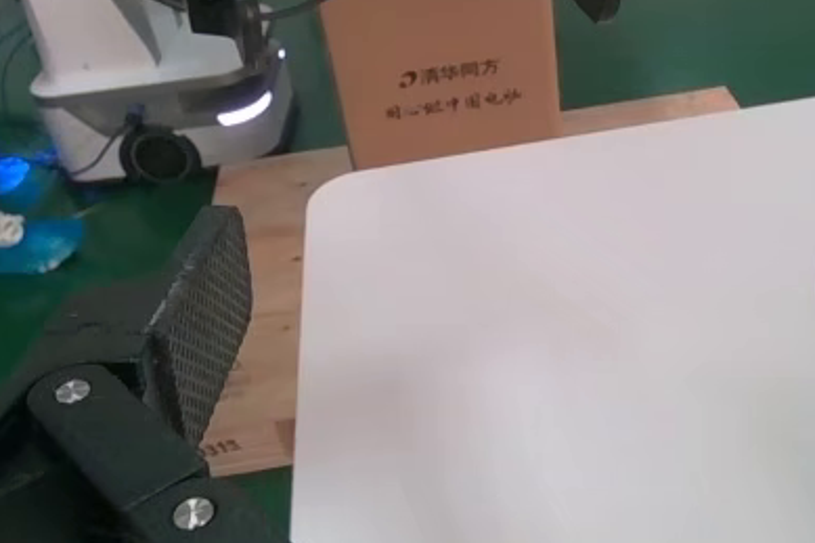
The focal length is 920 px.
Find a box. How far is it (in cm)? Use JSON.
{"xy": [438, 24], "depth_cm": 147.2}
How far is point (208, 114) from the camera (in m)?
2.172
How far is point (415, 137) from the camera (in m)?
1.607
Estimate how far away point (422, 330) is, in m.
0.640
